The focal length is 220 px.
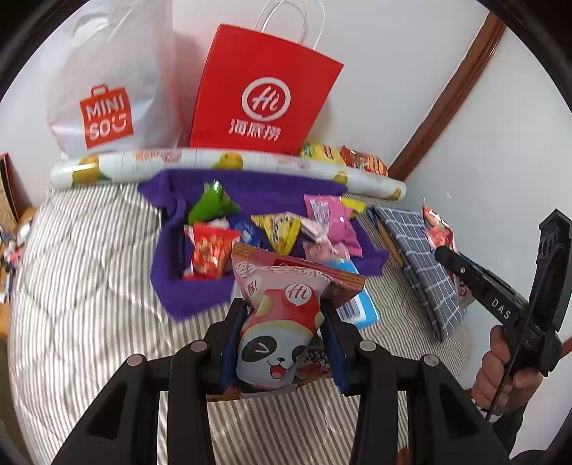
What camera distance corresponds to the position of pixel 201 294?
21.1 centimetres

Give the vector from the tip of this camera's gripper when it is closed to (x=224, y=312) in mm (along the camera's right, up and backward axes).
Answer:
(-66, -39, -108)

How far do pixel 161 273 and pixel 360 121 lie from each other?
0.607m

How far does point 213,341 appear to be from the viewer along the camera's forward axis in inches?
3.16

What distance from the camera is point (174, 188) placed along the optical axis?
0.296m

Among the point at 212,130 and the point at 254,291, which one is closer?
the point at 254,291

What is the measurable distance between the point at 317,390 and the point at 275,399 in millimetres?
53

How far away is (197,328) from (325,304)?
0.166 m

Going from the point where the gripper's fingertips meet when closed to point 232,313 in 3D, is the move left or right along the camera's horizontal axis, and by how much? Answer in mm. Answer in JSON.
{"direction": "left", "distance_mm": 23}

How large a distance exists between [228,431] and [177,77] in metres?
0.550

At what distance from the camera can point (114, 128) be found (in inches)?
8.73

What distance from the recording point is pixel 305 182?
16.29 inches

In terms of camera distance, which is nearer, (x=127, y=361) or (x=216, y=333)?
(x=127, y=361)

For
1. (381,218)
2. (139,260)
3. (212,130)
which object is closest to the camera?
(139,260)

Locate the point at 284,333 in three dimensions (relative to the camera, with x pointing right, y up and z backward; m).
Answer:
(0.001, -0.035, -0.087)

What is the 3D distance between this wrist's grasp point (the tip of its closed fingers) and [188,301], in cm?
12.4

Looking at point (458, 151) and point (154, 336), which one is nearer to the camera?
point (154, 336)

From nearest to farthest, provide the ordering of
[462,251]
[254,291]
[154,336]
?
[254,291] < [154,336] < [462,251]

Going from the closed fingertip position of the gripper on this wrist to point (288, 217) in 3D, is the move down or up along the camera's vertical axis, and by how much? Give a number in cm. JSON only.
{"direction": "up", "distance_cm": 7.5}

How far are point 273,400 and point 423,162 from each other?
0.814m

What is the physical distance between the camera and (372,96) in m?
0.450

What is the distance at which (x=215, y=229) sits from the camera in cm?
24.1

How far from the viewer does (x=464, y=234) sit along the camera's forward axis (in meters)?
0.512

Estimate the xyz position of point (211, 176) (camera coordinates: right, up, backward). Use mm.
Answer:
(-113, 117, -330)

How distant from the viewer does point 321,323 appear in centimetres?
9.7

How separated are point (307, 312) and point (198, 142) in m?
0.367

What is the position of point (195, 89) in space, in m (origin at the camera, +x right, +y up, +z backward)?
(-0.173, 0.319, -0.330)
